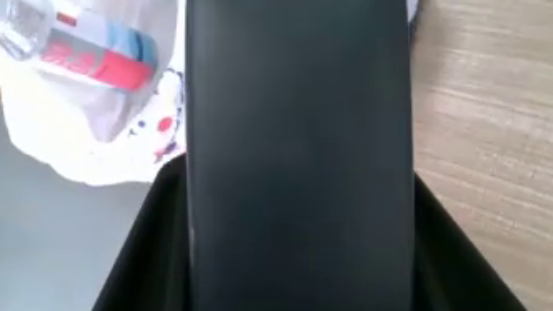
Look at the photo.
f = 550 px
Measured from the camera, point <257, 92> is 8.4 centimeters away.
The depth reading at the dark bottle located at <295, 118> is 8.5 centimeters.
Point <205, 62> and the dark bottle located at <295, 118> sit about 1.6 centimeters from each other.
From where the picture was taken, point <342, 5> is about 8.7 centimeters away.
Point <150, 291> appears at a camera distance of 8.9 centimeters.
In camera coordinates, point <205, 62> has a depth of 8.4 centimeters.
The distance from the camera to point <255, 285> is 8.3 centimeters.
